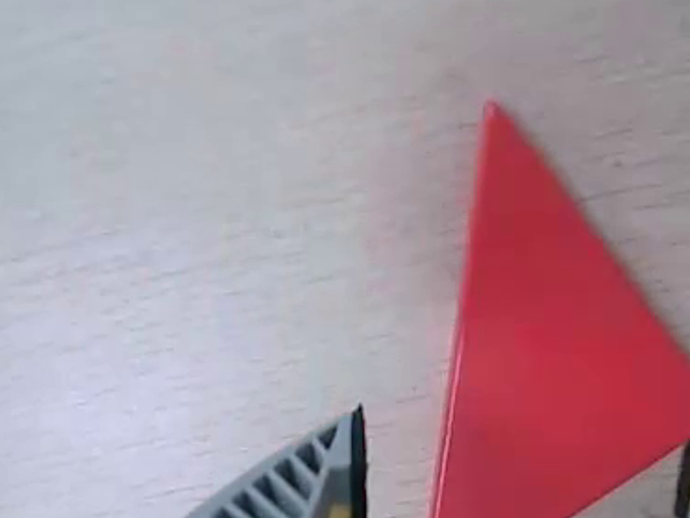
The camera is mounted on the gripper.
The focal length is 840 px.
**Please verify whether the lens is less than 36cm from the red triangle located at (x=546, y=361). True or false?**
true

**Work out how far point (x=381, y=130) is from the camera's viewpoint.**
About 13.8cm from the camera.

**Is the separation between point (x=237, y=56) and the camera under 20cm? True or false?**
true

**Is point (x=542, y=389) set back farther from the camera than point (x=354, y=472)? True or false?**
true

